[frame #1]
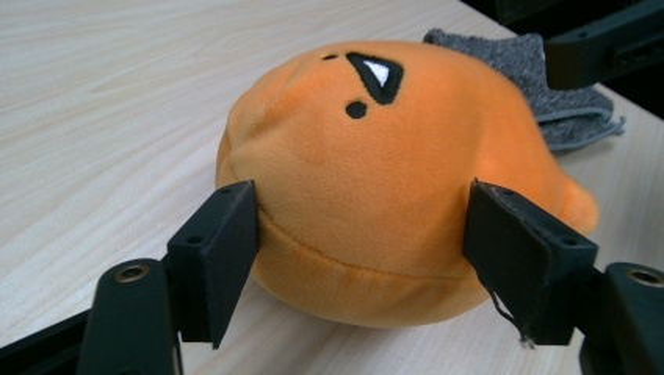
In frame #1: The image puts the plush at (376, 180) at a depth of 3.7 inches.
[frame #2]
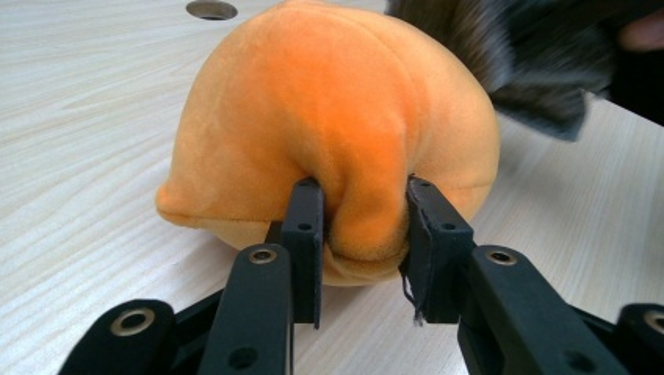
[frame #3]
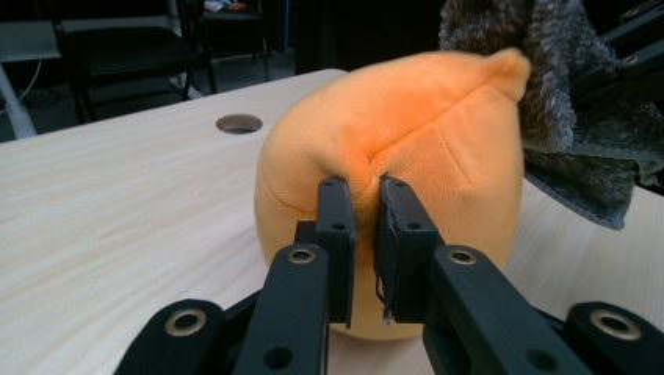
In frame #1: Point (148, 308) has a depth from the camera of 2.3 inches.
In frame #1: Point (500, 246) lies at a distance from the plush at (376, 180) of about 1.4 inches.
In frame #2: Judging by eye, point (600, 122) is 13.1 inches from the camera.
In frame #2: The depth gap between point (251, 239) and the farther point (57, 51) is 5.2 inches.
